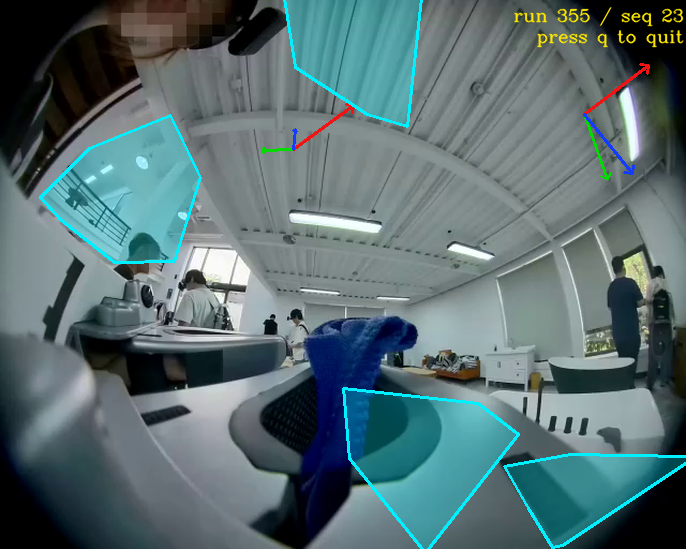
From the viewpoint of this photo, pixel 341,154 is 4.8 ft away.
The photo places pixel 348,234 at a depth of 9.1 ft.
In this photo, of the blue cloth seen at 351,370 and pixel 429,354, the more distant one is pixel 429,354.
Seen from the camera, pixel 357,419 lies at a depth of 0.2 ft.
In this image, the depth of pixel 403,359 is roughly 19.1 ft.
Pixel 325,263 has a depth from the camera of 12.7 ft.
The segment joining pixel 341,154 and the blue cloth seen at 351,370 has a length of 6.5 ft.
